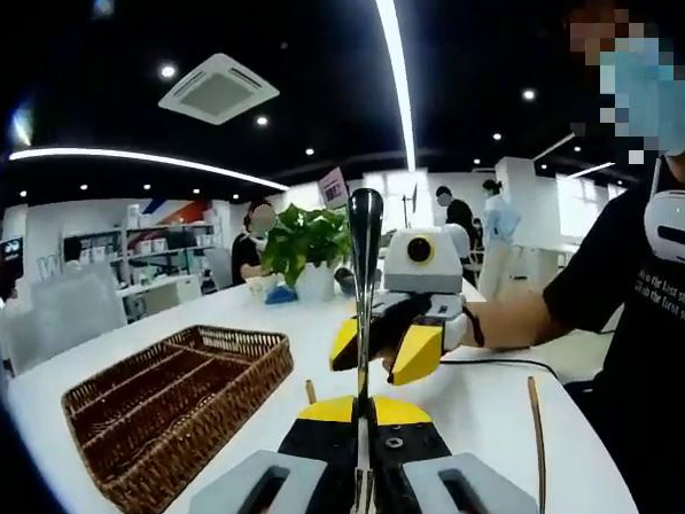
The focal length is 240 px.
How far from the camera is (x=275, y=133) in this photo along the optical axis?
3.439m

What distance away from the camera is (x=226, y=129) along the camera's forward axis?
2.953 m

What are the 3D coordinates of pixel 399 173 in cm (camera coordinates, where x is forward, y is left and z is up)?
(503.8, -122.8, 185.7)

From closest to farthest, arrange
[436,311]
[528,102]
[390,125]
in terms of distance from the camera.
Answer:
[436,311], [528,102], [390,125]

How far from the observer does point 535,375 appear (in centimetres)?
21.4

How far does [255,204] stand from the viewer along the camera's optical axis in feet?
5.212

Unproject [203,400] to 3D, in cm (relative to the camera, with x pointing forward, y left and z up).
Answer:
(24.4, 19.4, -18.5)

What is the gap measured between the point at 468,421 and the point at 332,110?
140.14 inches

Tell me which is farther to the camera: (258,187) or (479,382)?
(258,187)

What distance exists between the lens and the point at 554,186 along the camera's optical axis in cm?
313.4

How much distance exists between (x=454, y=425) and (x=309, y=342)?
1.050 feet

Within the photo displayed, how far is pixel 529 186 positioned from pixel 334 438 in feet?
16.125

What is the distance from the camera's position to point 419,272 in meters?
0.213

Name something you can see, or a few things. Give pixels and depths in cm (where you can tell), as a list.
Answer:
- white table (479, 417): 17.9 cm
- black shirt (661, 325)
- black cable (518, 361)
- potted plant (306, 243): 70.7 cm
- wicker tray (174, 405)
- slim metal utensil (364, 243): 9.8 cm

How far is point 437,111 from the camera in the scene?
9.120ft

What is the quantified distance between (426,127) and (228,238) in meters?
5.082

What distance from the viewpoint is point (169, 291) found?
2421mm

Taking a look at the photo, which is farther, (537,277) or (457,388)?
(537,277)
